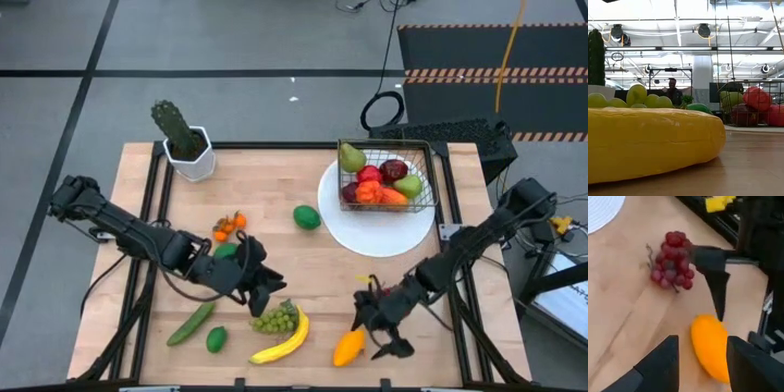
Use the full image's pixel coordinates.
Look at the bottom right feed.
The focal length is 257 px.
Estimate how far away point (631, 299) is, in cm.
38.8
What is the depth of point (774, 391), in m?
0.063
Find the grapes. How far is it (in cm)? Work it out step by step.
Position in the image: (673, 260)
Endpoints: (672, 232), (672, 288)
Size in pixels = 288 − 232 = 56 px
Real size ≈ 9.8 cm
Distance from the camera = focal length × real size / size in pixels = 257 × 9.8 / 56 = 45.0 cm
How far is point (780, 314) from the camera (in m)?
0.363
